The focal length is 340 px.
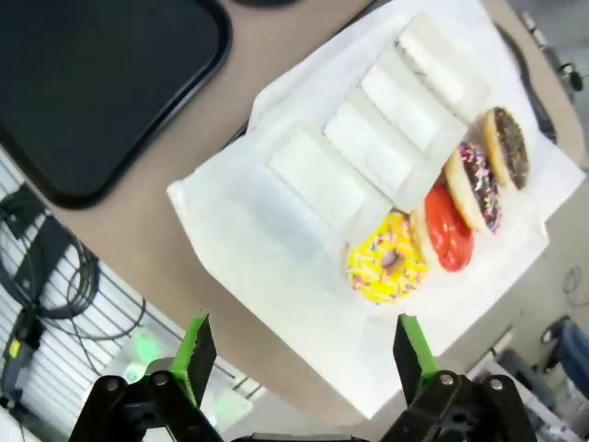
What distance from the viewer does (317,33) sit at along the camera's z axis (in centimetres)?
25.9

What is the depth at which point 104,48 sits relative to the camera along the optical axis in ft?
0.67

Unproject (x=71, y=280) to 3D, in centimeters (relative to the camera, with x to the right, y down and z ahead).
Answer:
(-30.8, 6.9, 40.1)

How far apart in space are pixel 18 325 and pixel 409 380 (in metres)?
0.57

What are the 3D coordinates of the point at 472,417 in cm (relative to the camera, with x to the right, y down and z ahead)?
(5.6, 5.7, 8.0)

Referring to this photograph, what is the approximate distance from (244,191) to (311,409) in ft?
0.94

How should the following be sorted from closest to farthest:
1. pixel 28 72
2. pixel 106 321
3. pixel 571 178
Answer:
pixel 28 72 < pixel 571 178 < pixel 106 321

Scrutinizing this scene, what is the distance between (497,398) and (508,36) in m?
0.39

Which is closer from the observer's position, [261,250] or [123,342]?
[261,250]

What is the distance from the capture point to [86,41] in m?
0.20

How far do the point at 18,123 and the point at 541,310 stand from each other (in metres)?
0.62

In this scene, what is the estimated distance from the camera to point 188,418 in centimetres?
7.6

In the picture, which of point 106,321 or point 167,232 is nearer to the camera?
point 167,232

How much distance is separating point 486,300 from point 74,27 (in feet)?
1.51

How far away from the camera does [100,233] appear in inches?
10.00

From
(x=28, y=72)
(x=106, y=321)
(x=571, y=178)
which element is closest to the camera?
(x=28, y=72)

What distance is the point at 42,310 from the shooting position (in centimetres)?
41.0

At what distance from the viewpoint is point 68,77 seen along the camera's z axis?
7.84 inches

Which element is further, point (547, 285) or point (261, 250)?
point (547, 285)

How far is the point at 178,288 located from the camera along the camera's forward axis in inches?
10.81

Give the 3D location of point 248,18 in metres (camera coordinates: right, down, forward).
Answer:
(-0.036, -0.184, 0.249)

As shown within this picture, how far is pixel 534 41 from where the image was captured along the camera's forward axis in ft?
0.93
